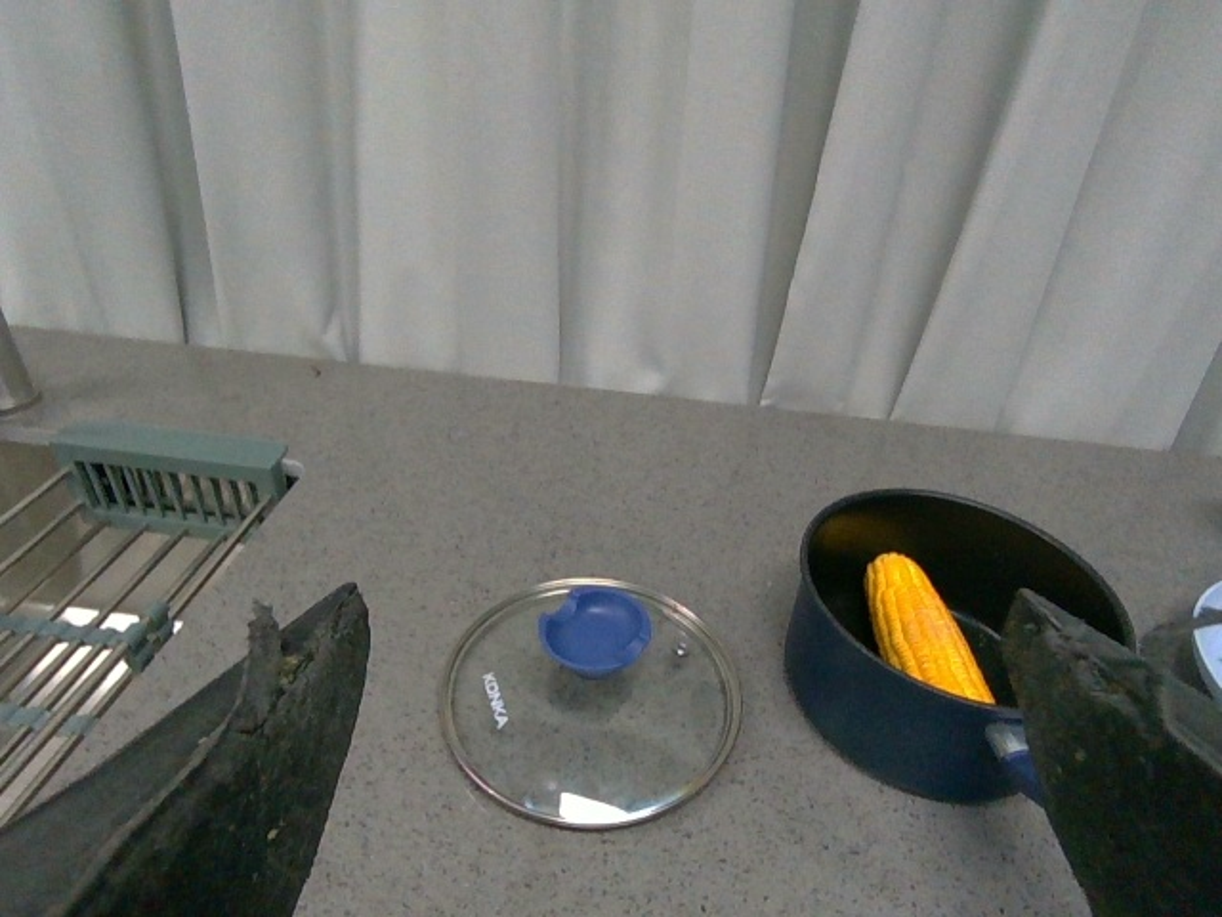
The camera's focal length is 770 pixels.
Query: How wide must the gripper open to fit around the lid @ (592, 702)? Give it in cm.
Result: 16.9cm
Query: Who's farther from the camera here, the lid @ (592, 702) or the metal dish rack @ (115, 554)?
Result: the metal dish rack
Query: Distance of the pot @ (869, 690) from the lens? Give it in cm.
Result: 37.5cm
